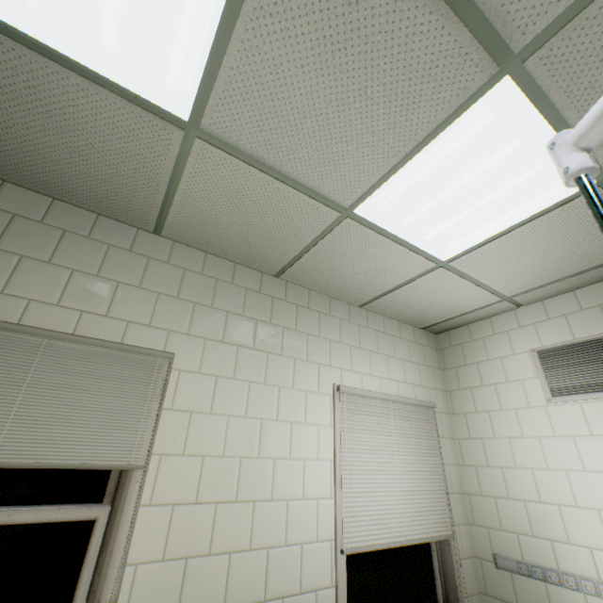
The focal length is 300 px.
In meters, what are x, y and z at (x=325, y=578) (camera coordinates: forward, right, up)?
(2.01, 0.16, -1.85)

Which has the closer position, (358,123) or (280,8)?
(280,8)

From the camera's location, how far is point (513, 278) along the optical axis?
8.47ft

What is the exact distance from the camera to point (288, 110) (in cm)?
140

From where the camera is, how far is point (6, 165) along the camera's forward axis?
1.72m

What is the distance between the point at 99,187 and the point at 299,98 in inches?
52.9

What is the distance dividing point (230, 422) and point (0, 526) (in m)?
1.15

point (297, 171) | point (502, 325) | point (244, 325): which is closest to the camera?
point (297, 171)

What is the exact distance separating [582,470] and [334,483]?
1953 millimetres

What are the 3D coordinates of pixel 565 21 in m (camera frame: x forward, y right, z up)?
(1.09, 0.96, 1.02)

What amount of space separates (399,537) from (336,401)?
114 cm

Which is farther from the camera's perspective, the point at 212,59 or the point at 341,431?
the point at 341,431

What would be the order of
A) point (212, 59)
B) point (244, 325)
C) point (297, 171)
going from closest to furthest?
point (212, 59) < point (297, 171) < point (244, 325)

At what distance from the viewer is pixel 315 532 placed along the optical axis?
6.84ft

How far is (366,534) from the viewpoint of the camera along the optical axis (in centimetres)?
225

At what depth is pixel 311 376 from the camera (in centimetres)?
255

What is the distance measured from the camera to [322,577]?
201 cm

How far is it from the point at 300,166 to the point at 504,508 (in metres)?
3.35

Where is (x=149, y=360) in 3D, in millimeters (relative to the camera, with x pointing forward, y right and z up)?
(1881, -949, -367)

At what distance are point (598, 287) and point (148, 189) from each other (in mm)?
3606

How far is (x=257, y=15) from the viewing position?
1098mm

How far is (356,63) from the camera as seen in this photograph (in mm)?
1220

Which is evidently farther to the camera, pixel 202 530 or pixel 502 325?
pixel 502 325
